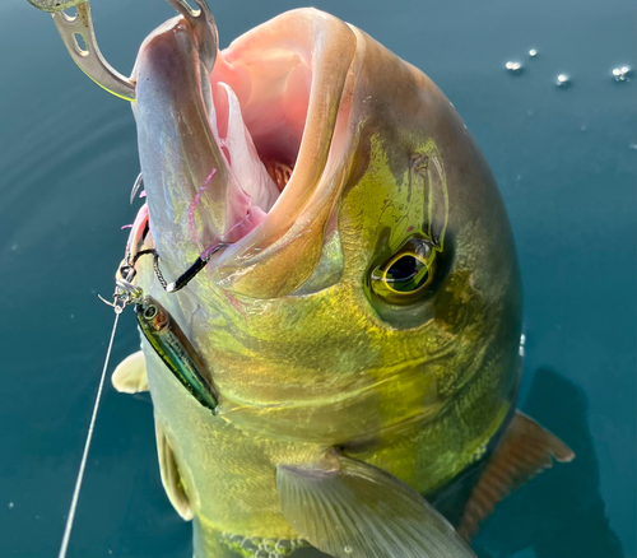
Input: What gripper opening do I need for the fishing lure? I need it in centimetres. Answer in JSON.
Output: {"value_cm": 1.6}
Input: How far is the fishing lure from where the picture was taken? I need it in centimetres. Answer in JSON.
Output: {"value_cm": 41.4}
